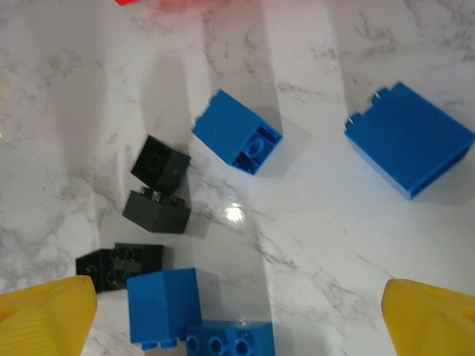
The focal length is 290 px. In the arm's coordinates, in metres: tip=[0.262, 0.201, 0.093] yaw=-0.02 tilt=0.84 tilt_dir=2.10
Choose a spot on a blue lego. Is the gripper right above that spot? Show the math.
Blue lego: at (404, 136)
Spot straight below the gripper: (312, 278)
Gap right in the image ~ 0.053 m
Gap up in the image ~ 0.059 m
Image right, in the arm's axes = (cos(yaw), sin(yaw)) = (cos(-0.02), sin(-0.02)) = (1.000, -0.020)
Image up, in the arm's axes = (-sin(yaw), cos(yaw)) = (0.020, 1.000)
Move = gap right * image right + gap up * image up = 0.053 * (1.000, -0.020) + 0.059 * (0.020, 1.000) = (0.054, 0.058) m
Target = tip + move = (0.262, 0.201) + (0.054, 0.058) = (0.316, 0.259) m
Distance to move = sqrt(0.054**2 + 0.058**2) = 0.079 m
Lined up (within 0.02 m)? 0.079 >= 0.02, so no
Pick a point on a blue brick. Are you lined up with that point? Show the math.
Blue brick: at (164, 300)
Spot straight below the gripper: (312, 278)
Gap right in the image ~ -0.078 m
Gap up in the image ~ -0.014 m
Image right, in the arm's axes = (cos(yaw), sin(yaw)) = (cos(-0.02), sin(-0.02)) = (1.000, -0.020)
Image up, in the arm's axes = (-sin(yaw), cos(yaw)) = (0.020, 1.000)
Move = gap right * image right + gap up * image up = -0.078 * (1.000, -0.020) + (-0.014) * (0.020, 1.000) = (-0.078, -0.012) m
Target = tip + move = (0.262, 0.201) + (-0.078, -0.012) = (0.184, 0.189) m
Distance to move = sqrt((-0.078)**2 + (-0.012)**2) = 0.079 m
Lined up (within 0.02 m)? 0.079 >= 0.02, so no
